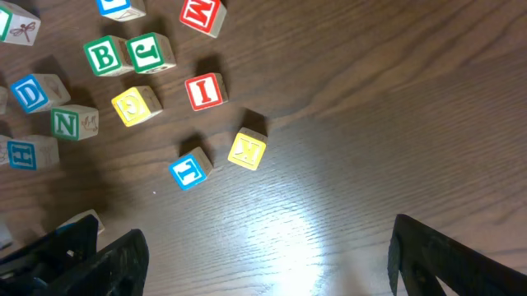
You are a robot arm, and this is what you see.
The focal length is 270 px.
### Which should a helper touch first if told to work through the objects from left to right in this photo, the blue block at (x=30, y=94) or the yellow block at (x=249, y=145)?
the blue block

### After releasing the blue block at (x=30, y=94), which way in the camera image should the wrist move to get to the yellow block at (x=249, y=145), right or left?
right

